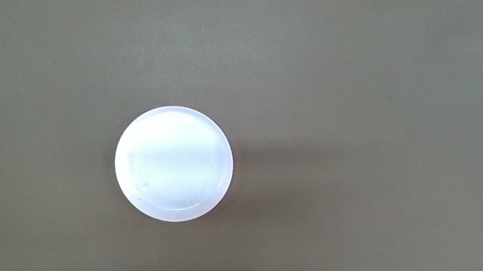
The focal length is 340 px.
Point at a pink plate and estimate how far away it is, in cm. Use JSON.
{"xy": [174, 163], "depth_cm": 54.5}
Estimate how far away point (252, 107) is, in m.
0.530
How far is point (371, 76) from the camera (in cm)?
51.7
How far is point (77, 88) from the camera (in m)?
0.528
